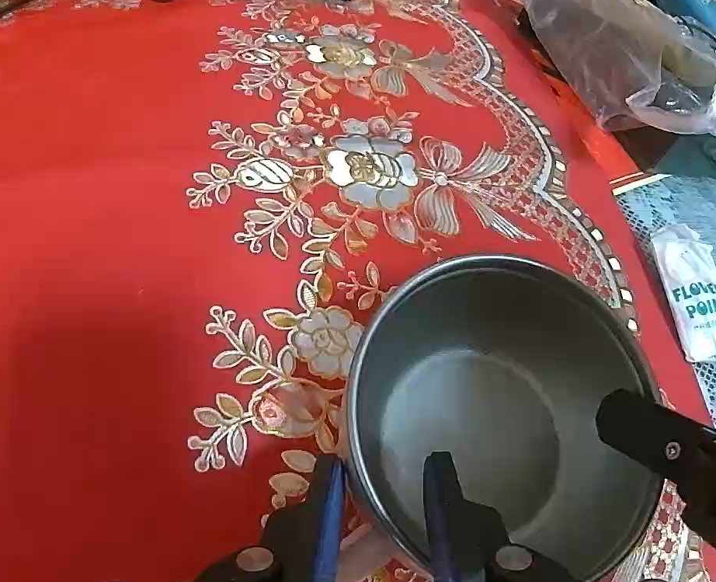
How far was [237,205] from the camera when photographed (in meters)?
0.200

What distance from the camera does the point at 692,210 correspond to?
0.321 meters

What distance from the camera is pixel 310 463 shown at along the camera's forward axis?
0.150 m

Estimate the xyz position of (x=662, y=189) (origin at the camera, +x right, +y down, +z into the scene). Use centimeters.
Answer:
(23.9, -8.8, 32.0)

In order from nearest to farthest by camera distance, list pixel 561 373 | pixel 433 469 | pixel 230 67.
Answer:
pixel 433 469
pixel 561 373
pixel 230 67

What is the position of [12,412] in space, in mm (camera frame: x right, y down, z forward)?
(-122, 38, 132)

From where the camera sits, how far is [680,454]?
10.3 cm

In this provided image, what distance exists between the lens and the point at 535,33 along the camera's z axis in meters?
0.351

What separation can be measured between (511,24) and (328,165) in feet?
1.031

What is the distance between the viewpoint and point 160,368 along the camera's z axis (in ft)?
0.509

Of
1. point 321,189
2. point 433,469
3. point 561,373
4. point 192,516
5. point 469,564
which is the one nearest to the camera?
point 469,564

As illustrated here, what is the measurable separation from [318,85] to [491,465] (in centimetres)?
22.1

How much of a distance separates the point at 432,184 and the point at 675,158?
227 millimetres

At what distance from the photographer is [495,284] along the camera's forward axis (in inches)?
6.25

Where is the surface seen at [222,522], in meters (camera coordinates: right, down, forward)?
(-0.044, 0.071, 0.133)

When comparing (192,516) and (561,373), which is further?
(561,373)

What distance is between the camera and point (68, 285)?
0.162 m

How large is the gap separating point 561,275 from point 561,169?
15.4cm

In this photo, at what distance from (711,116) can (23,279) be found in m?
0.335

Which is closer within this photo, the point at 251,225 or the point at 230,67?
the point at 251,225

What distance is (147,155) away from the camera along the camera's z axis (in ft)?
0.673

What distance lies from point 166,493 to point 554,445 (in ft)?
0.443
